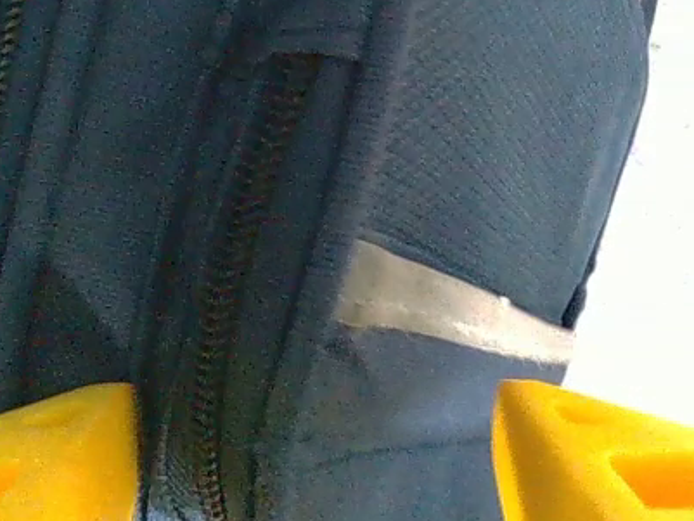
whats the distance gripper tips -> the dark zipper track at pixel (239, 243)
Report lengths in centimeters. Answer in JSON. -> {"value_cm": 2.8}
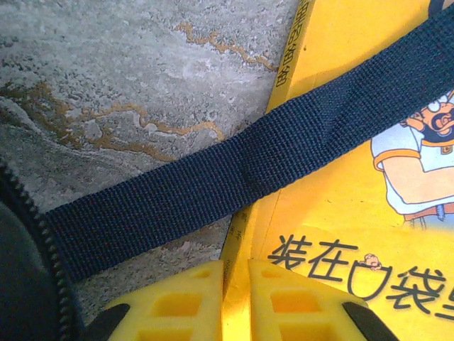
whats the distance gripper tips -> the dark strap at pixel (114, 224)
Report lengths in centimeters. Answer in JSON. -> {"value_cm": 4.2}
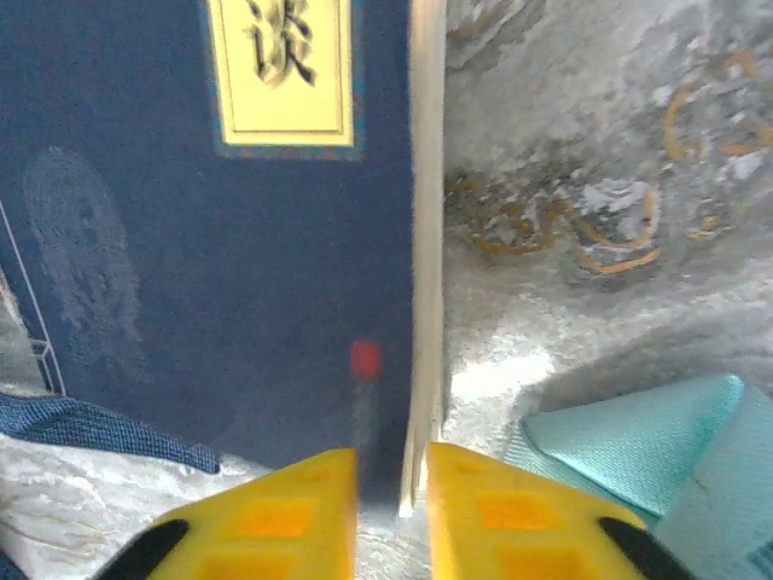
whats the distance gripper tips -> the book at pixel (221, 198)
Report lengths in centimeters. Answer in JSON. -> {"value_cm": 7.0}
